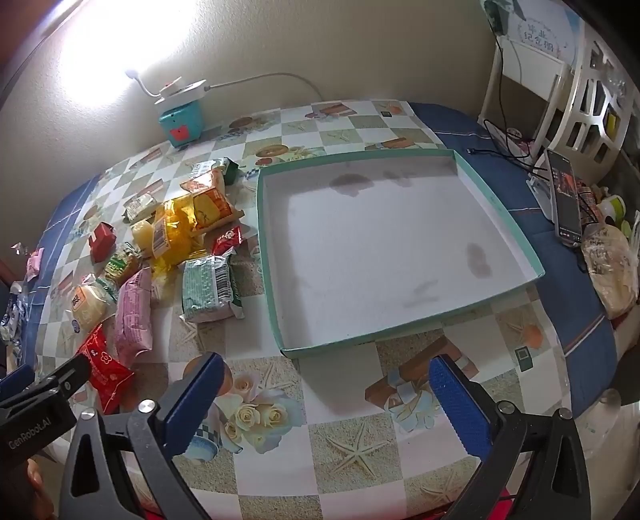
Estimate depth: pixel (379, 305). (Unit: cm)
21.8 centimetres.

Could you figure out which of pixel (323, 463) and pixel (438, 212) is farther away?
Pixel (438, 212).

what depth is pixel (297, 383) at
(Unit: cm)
18.9 centimetres.

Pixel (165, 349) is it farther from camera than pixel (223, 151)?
No.

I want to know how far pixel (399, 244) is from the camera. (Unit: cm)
24.9 centimetres.

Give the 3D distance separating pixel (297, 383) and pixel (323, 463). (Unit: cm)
7.1 centimetres.

